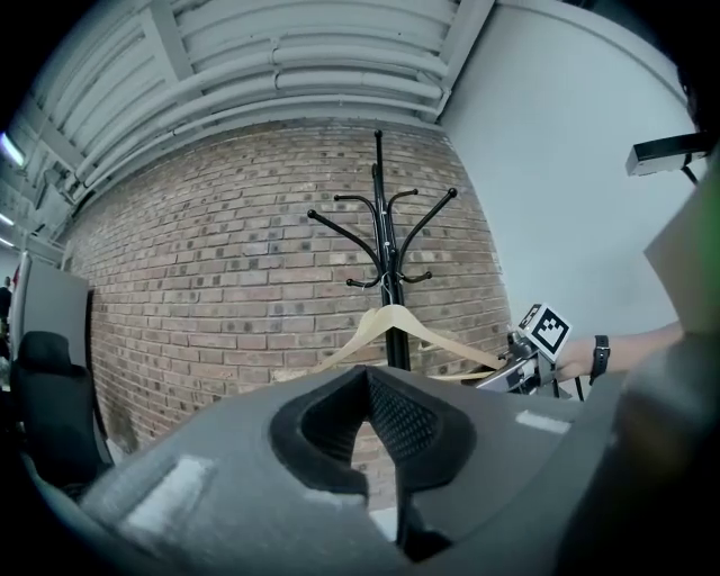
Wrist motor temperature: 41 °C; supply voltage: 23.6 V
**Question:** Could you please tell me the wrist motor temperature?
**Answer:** The wrist motor temperature is 41 °C.

**Question:** Estimate depth: the surface at (312, 254).
**Answer:** 602 millimeters

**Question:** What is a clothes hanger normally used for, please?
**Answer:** Hanging up clothes.

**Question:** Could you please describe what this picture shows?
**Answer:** A fisheye view past a grey gripper shows a light-coloured hanger in front of a black coat stand, with a brick wall behind, a dark chair on the left, and a person's arm on the right beside a device with a black-and-white marker.

**Question:** The surface at (404, 232) is how far from the camera?
**Answer:** 672 millimeters

**Question:** Looking at this photo, would you say the rack at (387, 259) is nearer to the camera than the surface at (273, 281)? Return a boolean.
**Answer:** True

**Question:** How far into the scene is the surface at (383, 234), counting from the camera?
**Answer:** 426 millimeters

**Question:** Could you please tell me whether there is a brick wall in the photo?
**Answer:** Yes, there is a brick wall.

